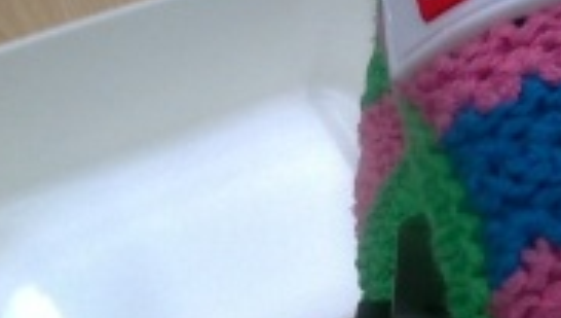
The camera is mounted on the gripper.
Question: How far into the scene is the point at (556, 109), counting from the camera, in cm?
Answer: around 6.6 cm

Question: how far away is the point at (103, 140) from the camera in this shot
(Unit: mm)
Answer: around 416 mm

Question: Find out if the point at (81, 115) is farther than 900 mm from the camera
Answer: no

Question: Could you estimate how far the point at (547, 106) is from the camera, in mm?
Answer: around 66 mm

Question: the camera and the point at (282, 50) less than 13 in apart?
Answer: no

